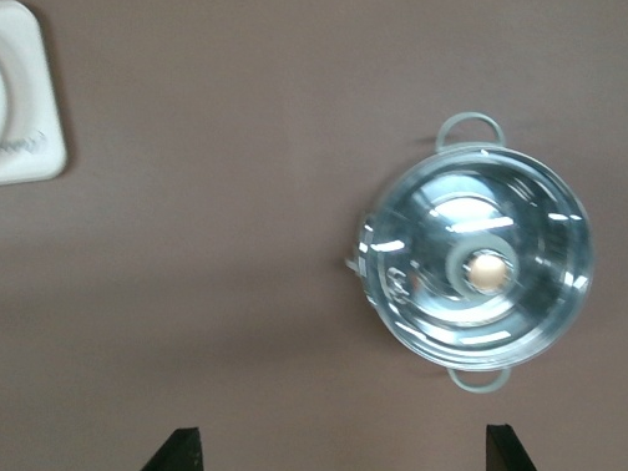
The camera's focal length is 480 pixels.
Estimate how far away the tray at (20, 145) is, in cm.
60.3
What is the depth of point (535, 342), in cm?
52.9
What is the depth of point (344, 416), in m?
0.684
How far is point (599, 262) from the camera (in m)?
0.638
